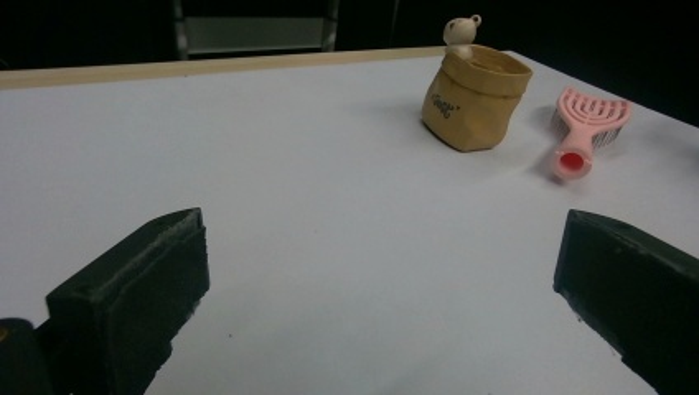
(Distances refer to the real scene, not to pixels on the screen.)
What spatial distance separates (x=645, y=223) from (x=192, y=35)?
167.6 cm

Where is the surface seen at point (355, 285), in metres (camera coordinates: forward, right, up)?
(0.200, 0.003, -0.049)

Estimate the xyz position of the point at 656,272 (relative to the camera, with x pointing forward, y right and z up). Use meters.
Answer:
(0.064, 0.055, -0.013)

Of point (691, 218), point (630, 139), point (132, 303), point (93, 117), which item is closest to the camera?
point (132, 303)

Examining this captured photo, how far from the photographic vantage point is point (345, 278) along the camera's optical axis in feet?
0.666

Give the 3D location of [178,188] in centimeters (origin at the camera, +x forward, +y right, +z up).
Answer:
(23.9, -11.4, 0.6)

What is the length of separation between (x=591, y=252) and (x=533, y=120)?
40.1 centimetres

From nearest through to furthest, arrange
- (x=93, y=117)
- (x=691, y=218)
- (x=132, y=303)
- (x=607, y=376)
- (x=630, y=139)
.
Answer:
(x=132, y=303), (x=607, y=376), (x=93, y=117), (x=691, y=218), (x=630, y=139)

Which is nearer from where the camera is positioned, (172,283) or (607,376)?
(172,283)

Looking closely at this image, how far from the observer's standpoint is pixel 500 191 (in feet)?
0.972

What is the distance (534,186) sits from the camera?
311mm

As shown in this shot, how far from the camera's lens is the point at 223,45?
5.276 ft

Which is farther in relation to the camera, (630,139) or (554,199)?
(630,139)

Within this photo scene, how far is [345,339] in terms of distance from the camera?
0.573 ft

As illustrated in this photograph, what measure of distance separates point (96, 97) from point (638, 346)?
38.5 centimetres

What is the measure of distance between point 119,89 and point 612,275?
386 mm

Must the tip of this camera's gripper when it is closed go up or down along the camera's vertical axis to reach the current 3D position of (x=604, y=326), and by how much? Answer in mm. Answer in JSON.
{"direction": "down", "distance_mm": 20}

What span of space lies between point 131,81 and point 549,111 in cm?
48.2

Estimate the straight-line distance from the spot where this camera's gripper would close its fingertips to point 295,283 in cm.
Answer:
9.9

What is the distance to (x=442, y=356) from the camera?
17.6 cm

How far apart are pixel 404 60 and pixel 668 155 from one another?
346 mm

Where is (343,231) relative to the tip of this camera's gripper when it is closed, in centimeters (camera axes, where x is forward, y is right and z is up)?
(11.9, -1.3, -1.4)

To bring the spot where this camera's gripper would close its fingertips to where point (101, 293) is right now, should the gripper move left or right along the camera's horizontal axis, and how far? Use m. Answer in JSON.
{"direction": "left", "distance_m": 0.048}

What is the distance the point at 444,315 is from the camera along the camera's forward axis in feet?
0.639

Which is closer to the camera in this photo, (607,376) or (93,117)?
(607,376)

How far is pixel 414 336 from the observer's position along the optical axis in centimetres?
18.2

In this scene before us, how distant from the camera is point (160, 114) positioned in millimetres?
306
